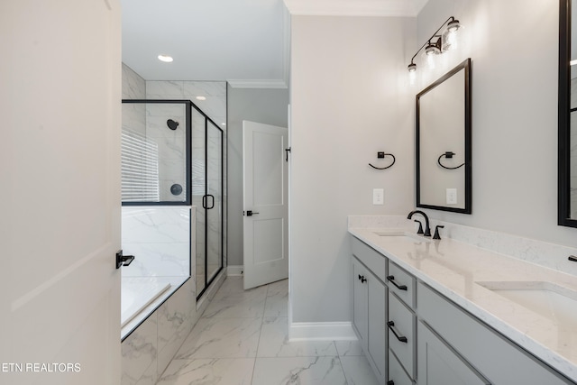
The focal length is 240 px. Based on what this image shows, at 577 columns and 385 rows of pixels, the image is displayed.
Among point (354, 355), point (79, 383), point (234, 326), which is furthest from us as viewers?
point (234, 326)

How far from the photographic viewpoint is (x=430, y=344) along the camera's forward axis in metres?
0.87

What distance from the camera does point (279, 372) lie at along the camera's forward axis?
5.15ft

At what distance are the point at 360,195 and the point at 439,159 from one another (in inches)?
23.0

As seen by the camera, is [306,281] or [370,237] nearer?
[370,237]

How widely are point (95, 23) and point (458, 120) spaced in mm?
1790

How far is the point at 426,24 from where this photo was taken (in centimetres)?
176

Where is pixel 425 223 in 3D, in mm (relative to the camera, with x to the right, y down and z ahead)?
(970, 216, 1689)

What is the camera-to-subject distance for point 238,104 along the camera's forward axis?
344 centimetres

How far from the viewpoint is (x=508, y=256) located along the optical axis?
112 cm

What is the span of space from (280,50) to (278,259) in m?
2.49

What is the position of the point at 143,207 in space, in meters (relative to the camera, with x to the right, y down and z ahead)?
(-1.35, 0.14, 2.24)

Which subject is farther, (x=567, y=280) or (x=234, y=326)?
(x=234, y=326)

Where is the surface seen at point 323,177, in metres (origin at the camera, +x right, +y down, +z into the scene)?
(0.27, -0.12, 1.88)

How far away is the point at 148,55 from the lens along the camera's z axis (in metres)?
2.76

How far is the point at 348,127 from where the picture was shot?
188 cm

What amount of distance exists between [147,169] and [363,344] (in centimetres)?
249

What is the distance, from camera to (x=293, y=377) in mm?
1530

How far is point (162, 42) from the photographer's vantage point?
8.29 ft

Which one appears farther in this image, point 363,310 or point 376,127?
point 376,127

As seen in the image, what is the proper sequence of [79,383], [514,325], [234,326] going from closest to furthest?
1. [514,325]
2. [79,383]
3. [234,326]

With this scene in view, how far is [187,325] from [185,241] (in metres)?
0.69

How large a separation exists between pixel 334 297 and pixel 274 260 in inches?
53.3
